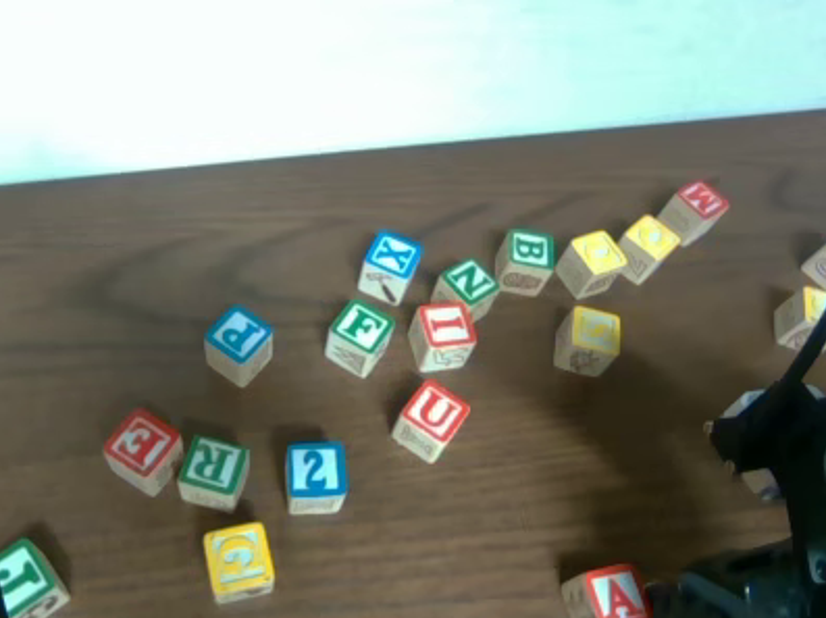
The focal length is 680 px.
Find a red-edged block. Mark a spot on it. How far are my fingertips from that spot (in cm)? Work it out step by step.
Where the fingertips would meet: pixel (318, 614), depth ≈ 9.5 cm
Red-edged block: pixel (142, 450), depth ≈ 35.0 cm
Forward = object depth − fingertip depth = 35.0 − 9.5 = 25.5 cm
Right of the fingertips ≈ -9.4 cm
Down from the fingertips ≈ 0.5 cm
Distance = √(forward² + right² + down²) = √(25.5² + (-9.4)² + 0.5²) = 27.2 cm
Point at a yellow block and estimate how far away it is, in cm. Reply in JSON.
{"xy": [596, 246], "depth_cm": 44.7}
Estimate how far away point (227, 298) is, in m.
0.44
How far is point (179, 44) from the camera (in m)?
0.41
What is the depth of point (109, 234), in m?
0.45
